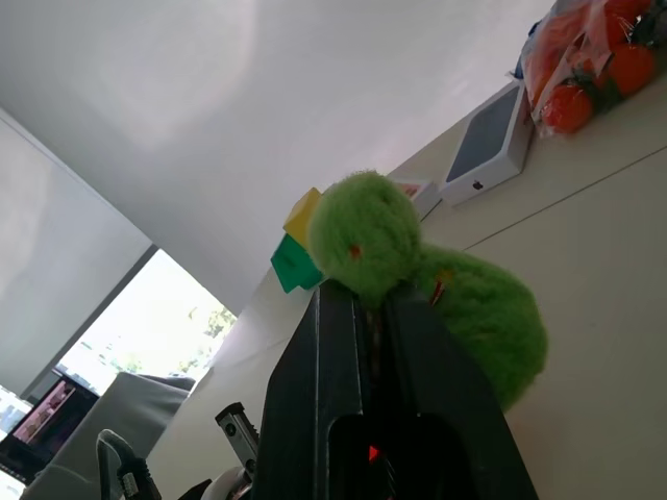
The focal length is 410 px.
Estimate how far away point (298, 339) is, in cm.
7.4
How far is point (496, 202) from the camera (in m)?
0.403
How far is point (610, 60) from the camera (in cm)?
34.0
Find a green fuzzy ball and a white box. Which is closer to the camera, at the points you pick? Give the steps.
Green fuzzy ball: pixel (365, 239), depth ≈ 8.4 cm
White box: pixel (490, 156), depth ≈ 42.6 cm
Depths: 8.4 < 42.6
Closer: green fuzzy ball
